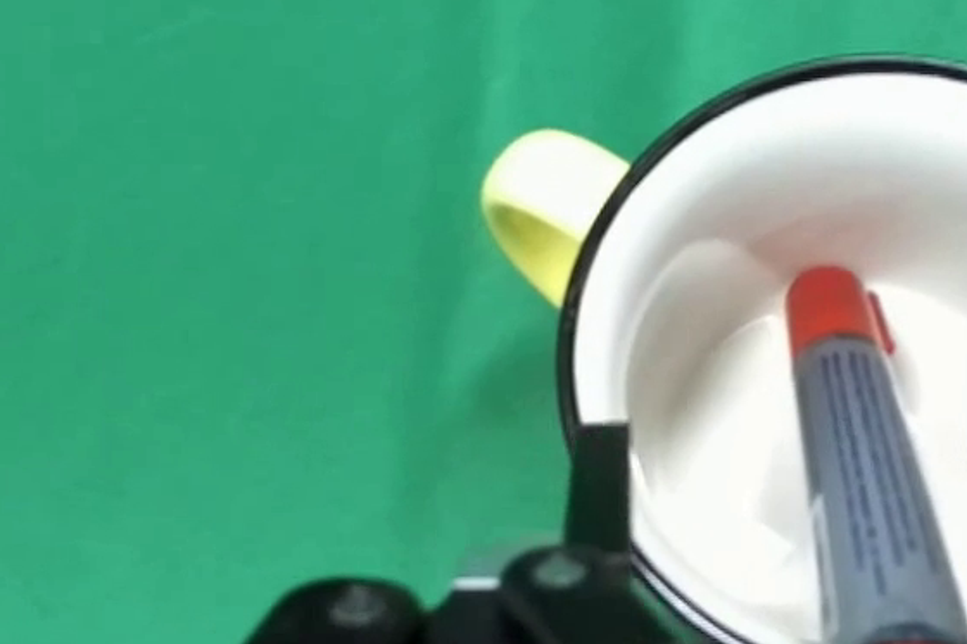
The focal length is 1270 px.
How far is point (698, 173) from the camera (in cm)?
19.1
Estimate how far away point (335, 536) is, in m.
0.268
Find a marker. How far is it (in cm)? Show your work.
Position in the image: (883, 501)
Edge pixels: (813, 529), (932, 507)
Apparent size = √((932 − 813)² + (529 − 507)²) = 121 px
True size ≈ 1.6 cm
Distance = focal length × true size / apparent size = 1270 × 1.6 / 121 = 16.8 cm
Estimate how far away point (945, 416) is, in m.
0.203
